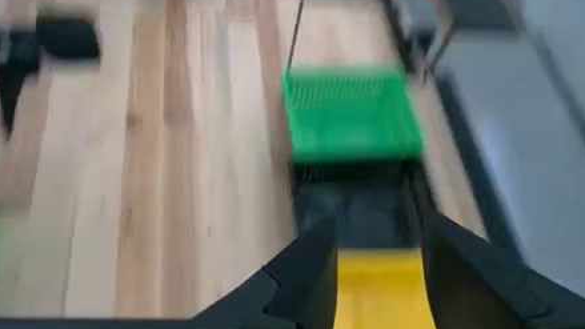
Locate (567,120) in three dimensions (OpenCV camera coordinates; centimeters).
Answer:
(125.2, -20.0, 184.0)

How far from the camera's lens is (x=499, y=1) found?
7.197 feet

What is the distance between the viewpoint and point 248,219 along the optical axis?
52.6 centimetres

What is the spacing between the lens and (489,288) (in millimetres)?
65

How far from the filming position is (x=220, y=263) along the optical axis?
1.627 ft

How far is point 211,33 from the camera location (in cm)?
66.4

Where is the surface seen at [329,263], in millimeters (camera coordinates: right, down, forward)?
(7, 18, 81)

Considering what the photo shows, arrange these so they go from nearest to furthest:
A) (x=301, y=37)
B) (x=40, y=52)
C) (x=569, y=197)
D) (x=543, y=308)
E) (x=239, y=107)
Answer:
(x=543, y=308) < (x=40, y=52) < (x=239, y=107) < (x=301, y=37) < (x=569, y=197)

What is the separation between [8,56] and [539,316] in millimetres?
383

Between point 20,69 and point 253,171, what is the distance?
27.6cm

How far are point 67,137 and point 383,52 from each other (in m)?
0.469

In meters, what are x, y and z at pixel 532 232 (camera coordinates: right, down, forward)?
(0.893, 0.254, 1.523)

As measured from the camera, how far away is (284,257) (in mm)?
80

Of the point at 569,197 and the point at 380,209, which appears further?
the point at 569,197

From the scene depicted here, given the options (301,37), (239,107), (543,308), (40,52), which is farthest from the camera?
(301,37)

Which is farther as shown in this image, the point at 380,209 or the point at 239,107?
the point at 239,107

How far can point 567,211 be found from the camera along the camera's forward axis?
5.231ft

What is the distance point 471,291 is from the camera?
7.1 cm

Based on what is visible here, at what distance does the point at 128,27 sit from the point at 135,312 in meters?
0.401

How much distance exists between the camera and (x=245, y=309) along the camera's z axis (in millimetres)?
63

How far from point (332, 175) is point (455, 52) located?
1679mm

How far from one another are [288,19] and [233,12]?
0.087 m

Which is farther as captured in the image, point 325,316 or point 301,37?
point 301,37
